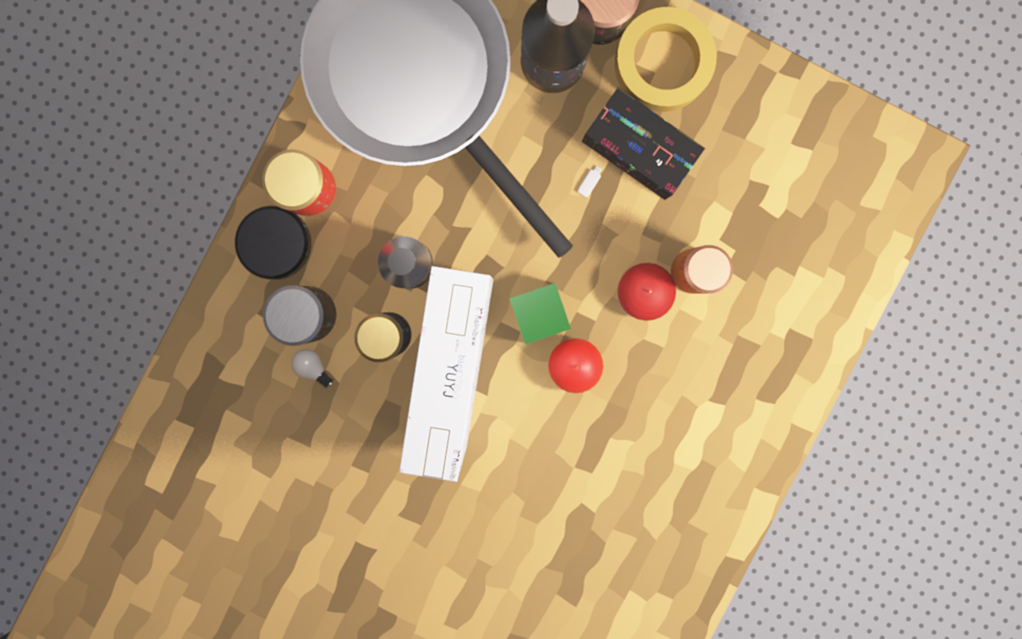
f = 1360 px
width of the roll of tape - 0.11 metres
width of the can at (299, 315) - 0.06 metres
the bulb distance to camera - 1.57 metres
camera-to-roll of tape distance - 1.56 metres
